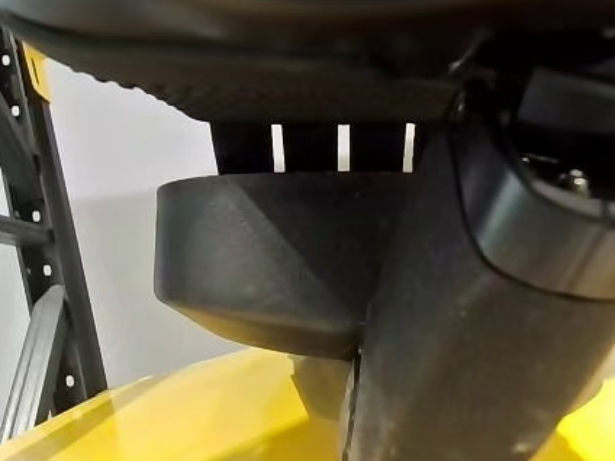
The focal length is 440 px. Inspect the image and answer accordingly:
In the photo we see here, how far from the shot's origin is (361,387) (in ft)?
0.293

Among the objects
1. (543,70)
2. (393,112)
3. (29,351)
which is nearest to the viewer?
(543,70)

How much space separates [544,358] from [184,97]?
0.233 ft

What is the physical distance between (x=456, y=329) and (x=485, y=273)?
0.011 meters

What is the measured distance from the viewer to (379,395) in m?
0.083

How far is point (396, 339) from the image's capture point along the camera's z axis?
3.03 inches

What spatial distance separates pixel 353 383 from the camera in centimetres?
9.6

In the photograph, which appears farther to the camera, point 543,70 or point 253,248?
point 253,248

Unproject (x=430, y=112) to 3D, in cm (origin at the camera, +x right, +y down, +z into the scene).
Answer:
(2.1, -2.0, 7.3)

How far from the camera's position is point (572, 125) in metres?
0.057

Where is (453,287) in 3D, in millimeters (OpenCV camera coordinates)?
(22, 9, 65)

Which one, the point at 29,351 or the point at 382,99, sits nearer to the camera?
the point at 382,99

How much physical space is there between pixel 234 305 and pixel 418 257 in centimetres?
4.1

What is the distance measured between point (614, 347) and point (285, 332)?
60mm

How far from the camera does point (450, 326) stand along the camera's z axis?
0.067m

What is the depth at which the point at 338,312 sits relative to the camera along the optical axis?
0.088 meters

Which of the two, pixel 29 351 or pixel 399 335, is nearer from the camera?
pixel 399 335

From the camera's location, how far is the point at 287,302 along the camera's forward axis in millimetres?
90

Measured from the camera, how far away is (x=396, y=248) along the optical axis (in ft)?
0.250

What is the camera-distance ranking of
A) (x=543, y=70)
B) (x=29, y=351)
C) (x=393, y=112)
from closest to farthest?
(x=543, y=70) < (x=393, y=112) < (x=29, y=351)

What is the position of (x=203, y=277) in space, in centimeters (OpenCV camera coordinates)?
(-2.1, 1.0, 9.2)

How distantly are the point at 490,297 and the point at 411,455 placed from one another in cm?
4.1

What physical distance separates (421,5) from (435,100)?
0.020 m
